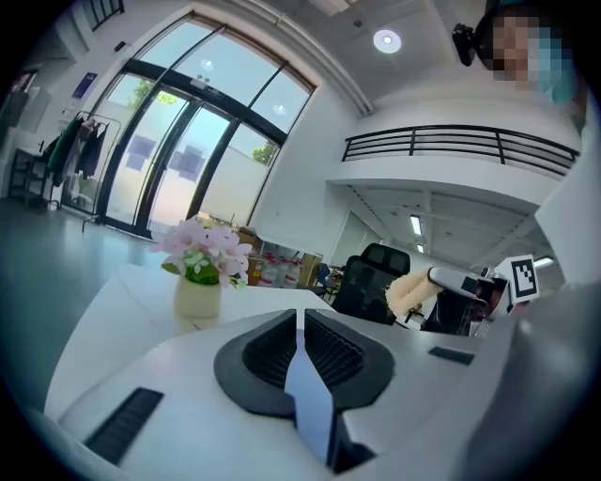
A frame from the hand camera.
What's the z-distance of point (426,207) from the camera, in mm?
Approximately 2128 millimeters.
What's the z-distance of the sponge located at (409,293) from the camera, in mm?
Approximately 174 millimeters.
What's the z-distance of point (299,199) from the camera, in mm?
Approximately 2713 millimeters.
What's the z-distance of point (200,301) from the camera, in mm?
Approximately 223 millimeters.
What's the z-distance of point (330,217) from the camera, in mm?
Approximately 3322 millimeters.
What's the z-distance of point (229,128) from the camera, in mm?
Approximately 1852 millimeters.
